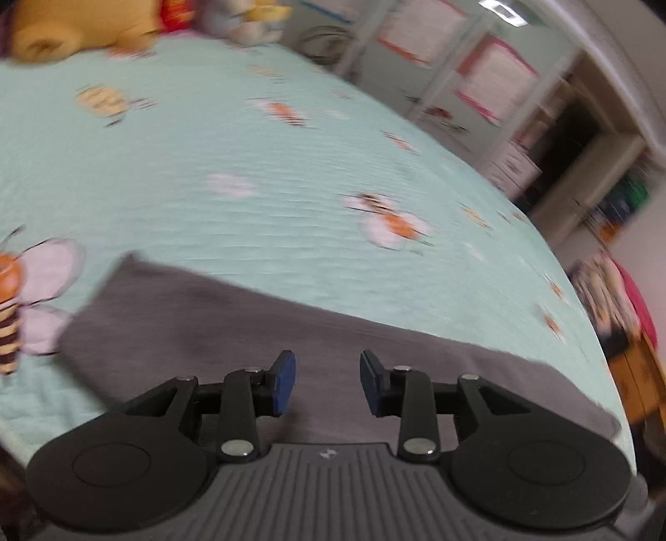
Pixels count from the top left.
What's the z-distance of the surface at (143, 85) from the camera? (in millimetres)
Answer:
362
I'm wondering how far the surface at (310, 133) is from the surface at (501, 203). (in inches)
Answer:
43.7
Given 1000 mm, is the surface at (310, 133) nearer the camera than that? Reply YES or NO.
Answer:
YES.
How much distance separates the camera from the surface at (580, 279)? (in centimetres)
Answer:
148.4
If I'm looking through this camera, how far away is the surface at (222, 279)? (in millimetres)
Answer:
233
